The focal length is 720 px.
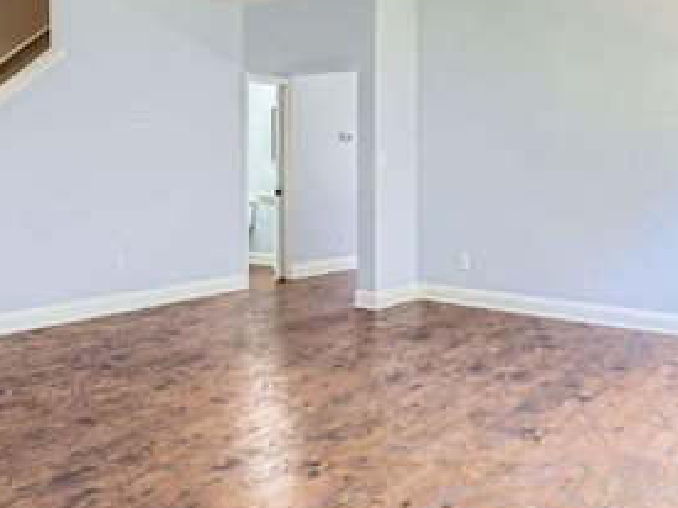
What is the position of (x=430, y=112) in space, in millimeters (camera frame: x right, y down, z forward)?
(768, -1273, 6474)

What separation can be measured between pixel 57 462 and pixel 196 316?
2.77 meters

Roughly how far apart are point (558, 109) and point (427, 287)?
6.13 ft

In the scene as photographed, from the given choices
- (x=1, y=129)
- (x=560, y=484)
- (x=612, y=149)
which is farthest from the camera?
(x=612, y=149)

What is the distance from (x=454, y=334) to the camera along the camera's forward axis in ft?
17.8

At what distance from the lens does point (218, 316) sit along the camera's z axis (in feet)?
18.8

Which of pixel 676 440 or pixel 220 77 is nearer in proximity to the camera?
pixel 676 440

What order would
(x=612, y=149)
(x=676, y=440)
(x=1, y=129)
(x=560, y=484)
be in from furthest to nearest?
1. (x=612, y=149)
2. (x=1, y=129)
3. (x=676, y=440)
4. (x=560, y=484)

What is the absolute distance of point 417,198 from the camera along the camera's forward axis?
6.61 m

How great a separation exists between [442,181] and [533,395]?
2.75m

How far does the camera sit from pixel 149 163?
5.90 meters

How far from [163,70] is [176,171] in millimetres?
884

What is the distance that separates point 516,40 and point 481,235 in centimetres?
163

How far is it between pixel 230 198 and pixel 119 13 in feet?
6.61

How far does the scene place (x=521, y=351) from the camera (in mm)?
5023

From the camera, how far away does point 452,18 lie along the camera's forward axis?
6.28 m

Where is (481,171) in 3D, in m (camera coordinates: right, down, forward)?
(1.16, -0.73, 6.31)

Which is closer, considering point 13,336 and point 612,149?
point 13,336

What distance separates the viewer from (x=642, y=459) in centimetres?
333

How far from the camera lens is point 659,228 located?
18.4 feet

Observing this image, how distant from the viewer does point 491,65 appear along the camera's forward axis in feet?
20.2

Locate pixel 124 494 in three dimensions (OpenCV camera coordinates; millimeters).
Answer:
(-806, 876, 2712)
